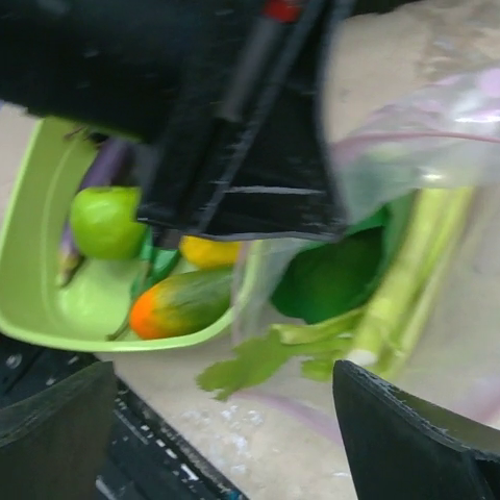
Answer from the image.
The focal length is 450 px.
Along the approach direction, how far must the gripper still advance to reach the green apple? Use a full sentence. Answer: In the pointing direction, the distance still to close between the jaws and the green apple is 24.7 centimeters.
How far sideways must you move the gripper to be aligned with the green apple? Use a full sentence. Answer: Laterally, the green apple lies away from the gripper tips by 10.7 centimeters left.
